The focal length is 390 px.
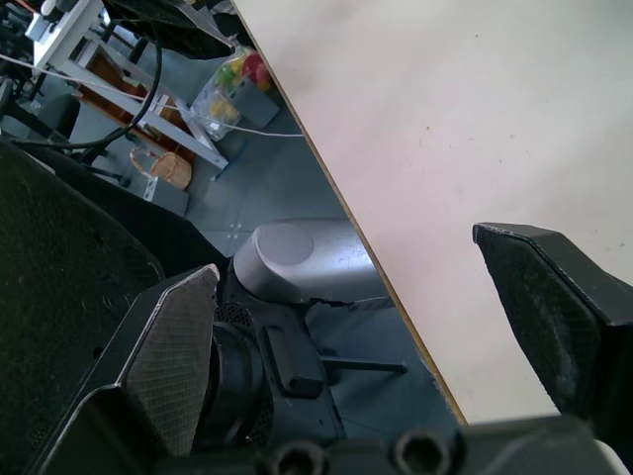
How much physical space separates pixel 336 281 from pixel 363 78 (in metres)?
0.214

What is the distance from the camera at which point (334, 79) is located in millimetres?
236

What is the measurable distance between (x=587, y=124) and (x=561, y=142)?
0.45 inches

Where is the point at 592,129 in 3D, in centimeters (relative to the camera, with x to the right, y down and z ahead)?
(10.6, -4.0, 14.7)

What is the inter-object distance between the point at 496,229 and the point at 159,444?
0.086 metres

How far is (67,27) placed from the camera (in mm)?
978

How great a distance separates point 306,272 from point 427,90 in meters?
0.213

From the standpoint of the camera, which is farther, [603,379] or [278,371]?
[278,371]

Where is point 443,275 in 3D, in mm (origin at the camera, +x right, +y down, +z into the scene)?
(51, 17, 156)

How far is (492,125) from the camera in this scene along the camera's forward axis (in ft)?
0.557

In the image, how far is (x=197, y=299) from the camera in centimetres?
9.3

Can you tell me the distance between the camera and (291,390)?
27.4 centimetres

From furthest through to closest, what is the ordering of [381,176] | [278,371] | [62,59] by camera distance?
[62,59]
[278,371]
[381,176]

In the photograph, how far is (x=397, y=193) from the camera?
0.598ft

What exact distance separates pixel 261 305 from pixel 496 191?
22.2 cm

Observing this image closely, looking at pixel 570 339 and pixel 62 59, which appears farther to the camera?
pixel 62 59

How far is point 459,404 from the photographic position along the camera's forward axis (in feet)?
0.442

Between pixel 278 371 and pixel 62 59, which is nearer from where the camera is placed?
pixel 278 371

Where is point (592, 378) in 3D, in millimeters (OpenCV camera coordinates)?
(44, 23, 62)

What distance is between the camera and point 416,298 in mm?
157

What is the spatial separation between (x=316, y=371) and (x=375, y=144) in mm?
182

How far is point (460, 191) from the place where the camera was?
0.166 m

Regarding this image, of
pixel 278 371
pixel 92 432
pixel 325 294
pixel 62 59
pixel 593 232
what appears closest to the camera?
pixel 92 432
